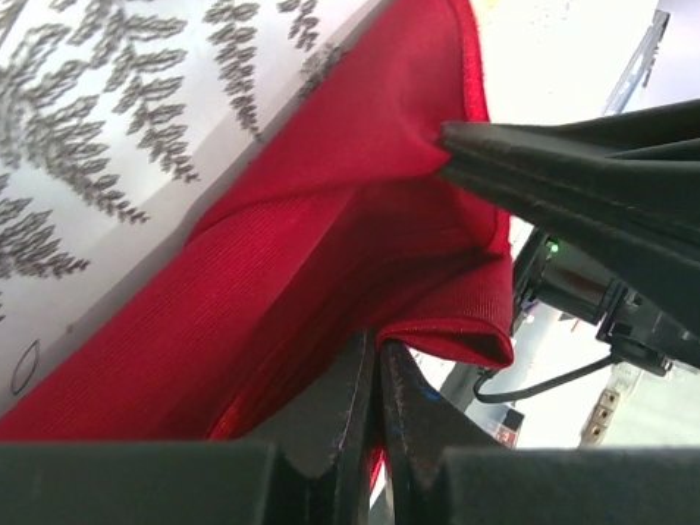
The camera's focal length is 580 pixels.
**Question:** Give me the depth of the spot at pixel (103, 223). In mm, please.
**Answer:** 96 mm

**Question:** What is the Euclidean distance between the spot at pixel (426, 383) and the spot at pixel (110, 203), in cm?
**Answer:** 6.2 cm

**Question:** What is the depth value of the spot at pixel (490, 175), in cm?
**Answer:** 12.4 cm

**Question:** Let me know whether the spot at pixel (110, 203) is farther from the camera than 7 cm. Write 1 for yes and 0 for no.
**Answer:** 1

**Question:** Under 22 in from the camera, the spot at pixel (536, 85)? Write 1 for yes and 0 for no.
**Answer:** 1

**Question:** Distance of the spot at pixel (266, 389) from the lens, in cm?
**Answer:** 13.7 cm

